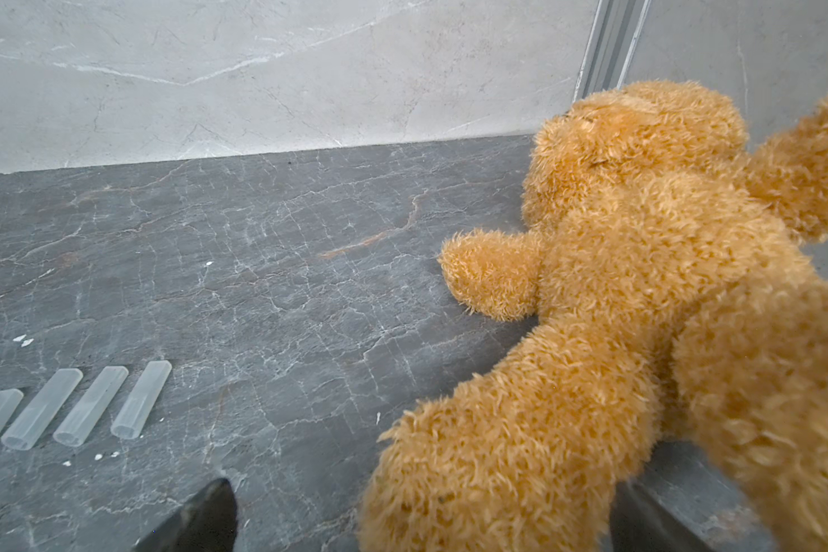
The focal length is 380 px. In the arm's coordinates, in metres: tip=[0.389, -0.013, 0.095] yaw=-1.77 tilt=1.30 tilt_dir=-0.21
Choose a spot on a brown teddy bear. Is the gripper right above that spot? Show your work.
Brown teddy bear: at (824, 385)
Spot straight below the gripper: (428, 522)
Gap right in the image ~ 0.084 m
Gap up in the image ~ 0.010 m
Image right, in the arm's axes = (cos(yaw), sin(yaw)) = (cos(-1.77), sin(-1.77)) = (-0.198, -0.980)
Image up, in the arm's axes = (-sin(yaw), cos(yaw)) = (0.980, -0.198)
Move = gap right * image right + gap up * image up = 0.084 * (-0.198, -0.980) + 0.010 * (0.980, -0.198) = (-0.007, -0.084) m
Goal = tip + move = (0.389, -0.013) + (-0.007, -0.084) = (0.382, -0.097) m
Distance to move = sqrt((-0.007)**2 + (-0.084)**2) = 0.084 m
Lined up (within 0.02 m)? 0.084 >= 0.02, so no
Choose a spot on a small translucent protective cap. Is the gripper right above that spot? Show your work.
Small translucent protective cap: at (135, 411)
Spot straight below the gripper: (428, 522)
Gap right in the image ~ -0.146 m
Gap up in the image ~ 0.061 m
Image right, in the arm's axes = (cos(yaw), sin(yaw)) = (cos(-1.77), sin(-1.77)) = (-0.198, -0.980)
Image up, in the arm's axes = (-sin(yaw), cos(yaw)) = (0.980, -0.198)
Move = gap right * image right + gap up * image up = -0.146 * (-0.198, -0.980) + 0.061 * (0.980, -0.198) = (0.089, 0.131) m
Goal = tip + move = (0.389, -0.013) + (0.089, 0.131) = (0.478, 0.118) m
Distance to move = sqrt(0.089**2 + 0.131**2) = 0.158 m
Lined up (within 0.02 m)? 0.158 >= 0.02, so no
